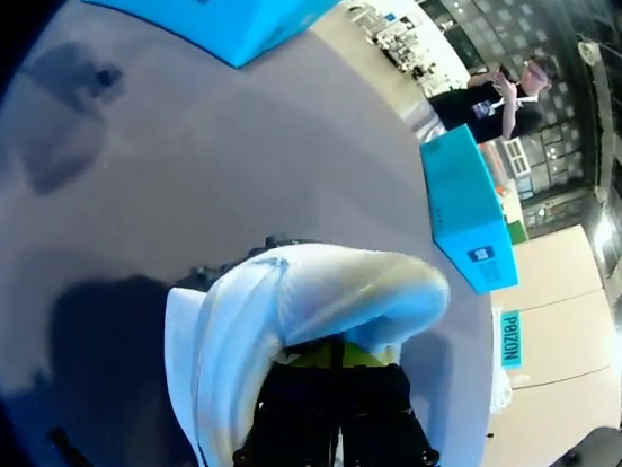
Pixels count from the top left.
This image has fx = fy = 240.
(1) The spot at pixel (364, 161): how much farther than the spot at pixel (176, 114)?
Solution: About 15.9 cm
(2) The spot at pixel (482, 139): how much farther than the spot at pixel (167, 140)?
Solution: About 89.4 cm
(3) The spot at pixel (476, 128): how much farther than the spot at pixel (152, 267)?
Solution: About 89.1 cm
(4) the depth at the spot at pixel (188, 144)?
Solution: About 14.9 cm
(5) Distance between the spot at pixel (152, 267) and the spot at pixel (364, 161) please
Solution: About 27.7 cm
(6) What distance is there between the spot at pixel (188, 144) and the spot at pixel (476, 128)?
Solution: About 142.3 cm
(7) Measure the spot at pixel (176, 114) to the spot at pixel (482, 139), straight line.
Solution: About 147.4 cm
